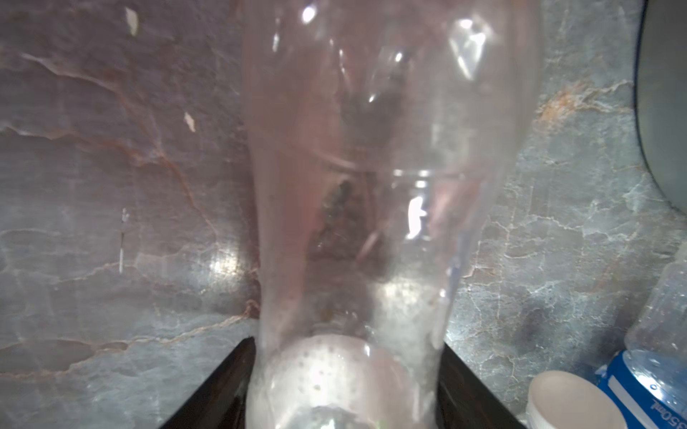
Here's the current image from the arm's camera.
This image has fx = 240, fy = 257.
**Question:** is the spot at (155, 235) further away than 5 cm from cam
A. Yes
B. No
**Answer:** A.

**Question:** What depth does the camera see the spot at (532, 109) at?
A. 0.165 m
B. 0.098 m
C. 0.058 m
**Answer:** B.

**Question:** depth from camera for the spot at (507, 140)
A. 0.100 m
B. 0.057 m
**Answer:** A.

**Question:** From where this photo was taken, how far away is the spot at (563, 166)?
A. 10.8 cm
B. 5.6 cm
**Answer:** A.

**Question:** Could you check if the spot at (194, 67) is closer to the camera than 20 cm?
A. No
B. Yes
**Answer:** B.

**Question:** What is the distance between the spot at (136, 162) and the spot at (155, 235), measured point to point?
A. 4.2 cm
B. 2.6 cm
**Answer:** B.

